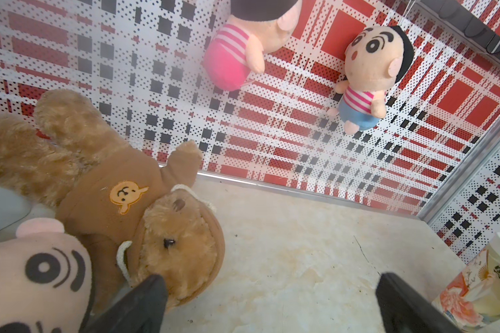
(1) whats the distance to the brown plush bear located at (141, 209) from the gripper fingers
Use millimeters.
Solution: 223
